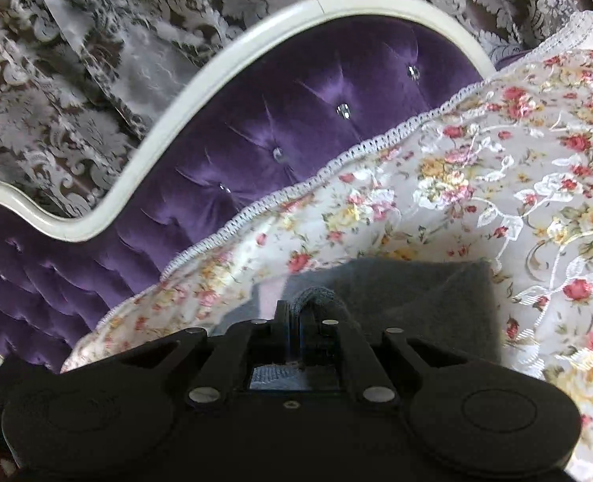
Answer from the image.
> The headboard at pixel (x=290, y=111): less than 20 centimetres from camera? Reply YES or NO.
NO
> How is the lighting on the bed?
Soft and fairly even indoor light
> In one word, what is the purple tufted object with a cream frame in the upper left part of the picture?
Headboard
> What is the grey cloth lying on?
The grey cloth is lying on a floral bedspread.
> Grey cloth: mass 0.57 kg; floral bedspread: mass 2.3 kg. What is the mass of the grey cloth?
The grey cloth has a mass of 0.57 kg.
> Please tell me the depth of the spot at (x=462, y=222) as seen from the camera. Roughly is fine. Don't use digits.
sixteen centimetres
